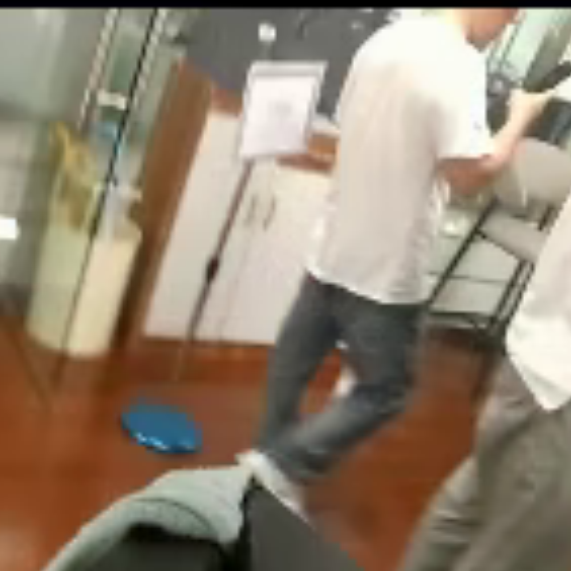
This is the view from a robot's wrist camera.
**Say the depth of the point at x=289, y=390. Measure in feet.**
Estimated at 7.2 ft.

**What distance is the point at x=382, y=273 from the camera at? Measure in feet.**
Looks like 6.2 ft.

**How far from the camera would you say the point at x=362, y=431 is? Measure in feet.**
That's 6.7 ft.

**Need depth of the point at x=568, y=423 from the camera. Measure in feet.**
I'd estimate 4.2 ft.

